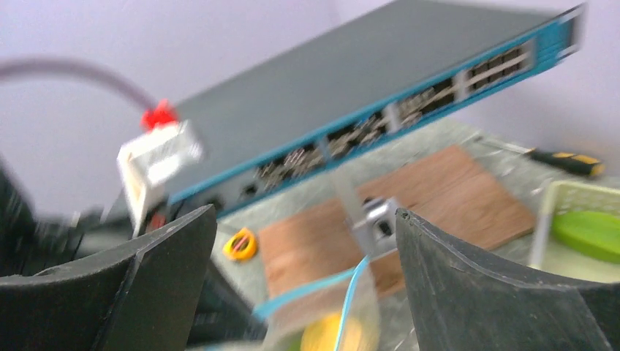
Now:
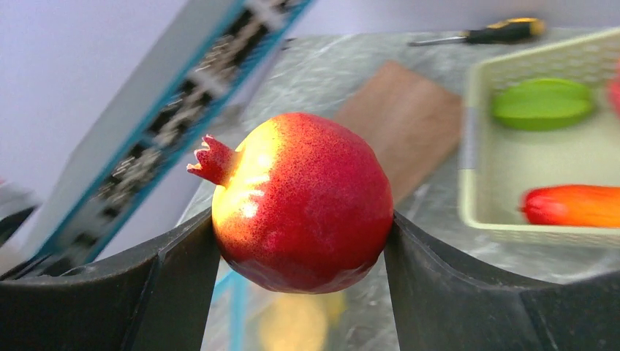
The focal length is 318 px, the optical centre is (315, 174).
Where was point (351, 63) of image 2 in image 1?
[415, 133]
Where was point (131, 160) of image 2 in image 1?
[298, 153]
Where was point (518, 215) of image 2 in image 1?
hidden
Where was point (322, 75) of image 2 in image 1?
hidden
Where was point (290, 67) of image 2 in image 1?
hidden
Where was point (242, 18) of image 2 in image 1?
[445, 80]
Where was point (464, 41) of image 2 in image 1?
[526, 154]
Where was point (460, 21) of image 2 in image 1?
[531, 137]
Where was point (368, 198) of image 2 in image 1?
moved
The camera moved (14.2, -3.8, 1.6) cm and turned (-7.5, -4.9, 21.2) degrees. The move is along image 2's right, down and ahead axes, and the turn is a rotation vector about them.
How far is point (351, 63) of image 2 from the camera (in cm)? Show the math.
Same point in image 1: (415, 133)
Lens distortion: small
Without the rotation = (415, 133) rotated by (7.5, 4.9, -21.2) degrees = (418, 48)
Parallax in x = 418 - 351 = 67 px
Pixels from centre = 418 - 315 = 103 px
Depth = (focal length × move right - pixels from centre × move ahead) / parallax = (318 × 14.2 - 103 × 1.6) / 67 = (4515.6 - 164.8) / 67 = 4350.8 / 67 = 64.9 cm
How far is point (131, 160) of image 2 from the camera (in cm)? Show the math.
Same point in image 1: (298, 153)
Lens distortion: small
Without the rotation = (298, 153) rotated by (7.5, 4.9, -21.2) degrees = (310, 114)
Parallax in x = 310 - 131 = 179 px
Pixels from centre = 310 - 315 = -5 px
Depth = (focal length × move right - pixels from centre × move ahead) / parallax = (318 × 14.2 - (-5) × 1.6) / 179 = (4515.6 - (-8)) / 179 = 4523.6 / 179 = 25.3 cm
